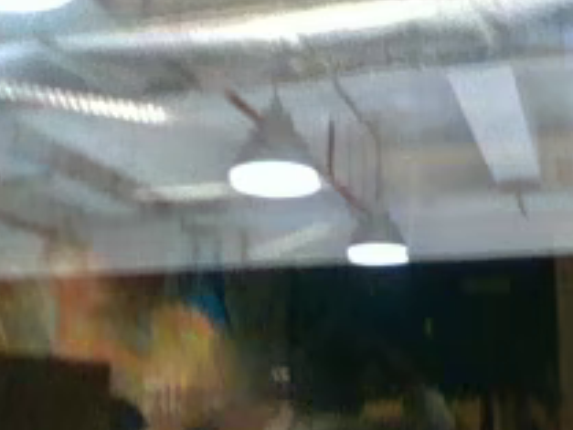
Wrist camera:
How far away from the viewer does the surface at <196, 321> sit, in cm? Approximately 111.9 cm.
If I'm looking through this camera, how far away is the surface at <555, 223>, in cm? The surface at <555, 223> sits about 102.8 cm away.
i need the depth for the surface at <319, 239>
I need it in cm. Approximately 112.8 cm.
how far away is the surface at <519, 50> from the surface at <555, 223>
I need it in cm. 23.1 cm or so.
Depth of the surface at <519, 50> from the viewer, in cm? I'd say 109.9 cm.
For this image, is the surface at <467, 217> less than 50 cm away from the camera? No.
